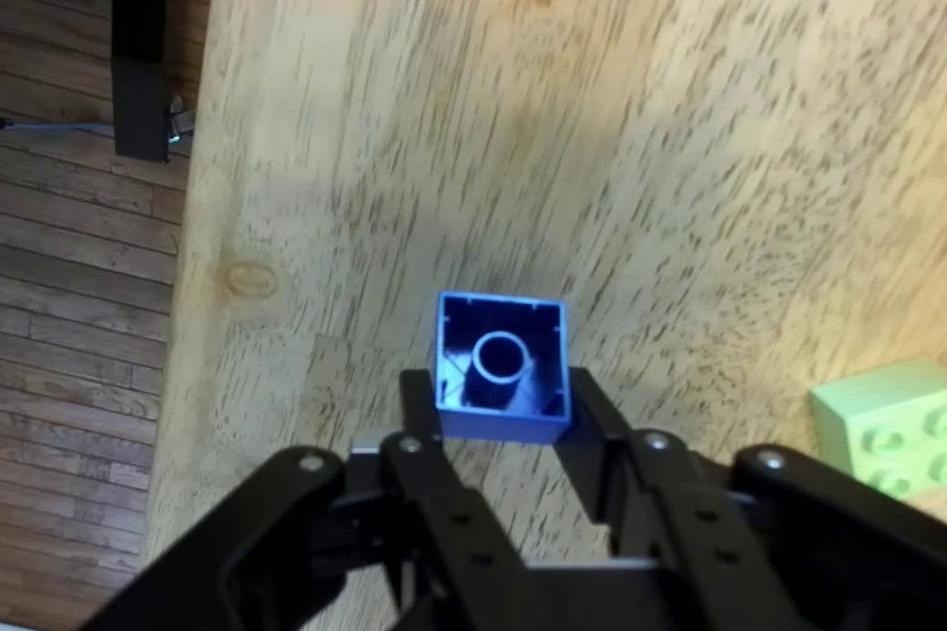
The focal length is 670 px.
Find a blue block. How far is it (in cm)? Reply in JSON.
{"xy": [503, 381], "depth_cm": 15.2}
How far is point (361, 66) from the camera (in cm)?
16.7
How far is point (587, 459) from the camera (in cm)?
14.2
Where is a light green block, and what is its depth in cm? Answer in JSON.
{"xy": [883, 411], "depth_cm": 17.9}
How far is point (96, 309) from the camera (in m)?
1.245
